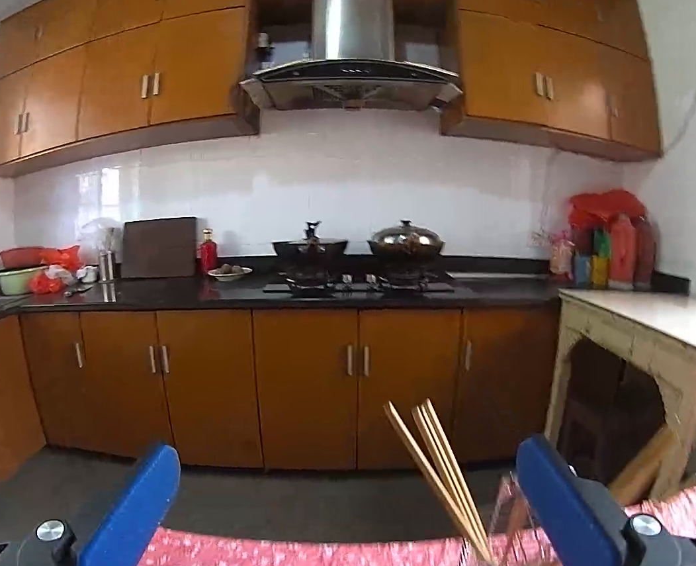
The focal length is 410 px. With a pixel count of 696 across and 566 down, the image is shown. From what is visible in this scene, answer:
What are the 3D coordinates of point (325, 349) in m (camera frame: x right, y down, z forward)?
(-0.080, 0.238, 1.465)

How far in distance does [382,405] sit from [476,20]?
1.708 m

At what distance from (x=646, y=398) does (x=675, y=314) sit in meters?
0.385

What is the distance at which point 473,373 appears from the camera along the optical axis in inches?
58.80

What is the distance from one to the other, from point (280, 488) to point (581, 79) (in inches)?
89.32

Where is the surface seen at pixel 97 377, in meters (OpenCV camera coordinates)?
(-1.064, 0.372, 1.463)

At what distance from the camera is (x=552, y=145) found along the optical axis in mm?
1868

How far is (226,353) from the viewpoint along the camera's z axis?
145.8cm

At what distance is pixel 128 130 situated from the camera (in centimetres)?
153.2

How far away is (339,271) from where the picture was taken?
5.705ft

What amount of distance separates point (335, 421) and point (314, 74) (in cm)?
135.5

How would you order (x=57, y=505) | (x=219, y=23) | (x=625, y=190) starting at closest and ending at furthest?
(x=57, y=505)
(x=219, y=23)
(x=625, y=190)

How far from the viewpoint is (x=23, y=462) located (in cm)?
130.1

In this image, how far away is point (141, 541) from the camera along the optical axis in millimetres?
80

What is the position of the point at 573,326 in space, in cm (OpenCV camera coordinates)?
(81.5, 14.1, 130.8)

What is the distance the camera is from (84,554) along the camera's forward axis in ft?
0.187

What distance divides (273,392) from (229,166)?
1.143 m

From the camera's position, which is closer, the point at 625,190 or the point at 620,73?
the point at 620,73

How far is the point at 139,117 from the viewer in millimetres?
1523

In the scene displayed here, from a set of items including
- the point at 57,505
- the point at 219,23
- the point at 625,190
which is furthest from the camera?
the point at 625,190

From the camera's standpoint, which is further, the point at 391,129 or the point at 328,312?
the point at 391,129

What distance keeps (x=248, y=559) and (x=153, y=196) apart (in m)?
1.953
